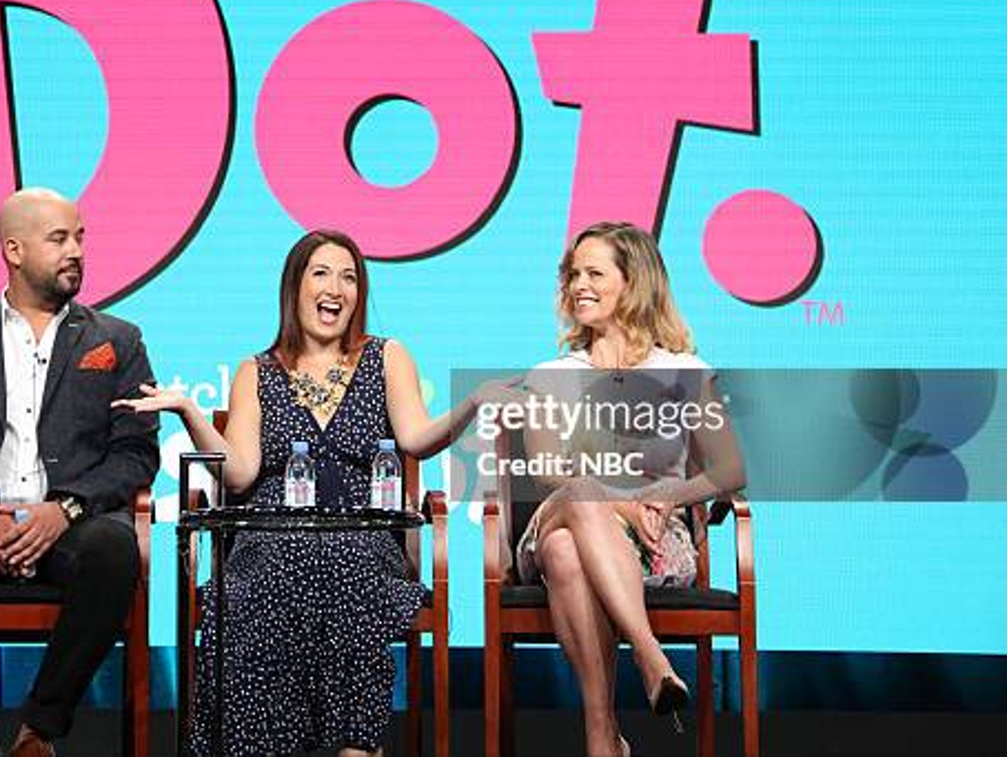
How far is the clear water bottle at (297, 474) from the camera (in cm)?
921.9
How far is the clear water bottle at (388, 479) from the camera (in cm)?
925.8
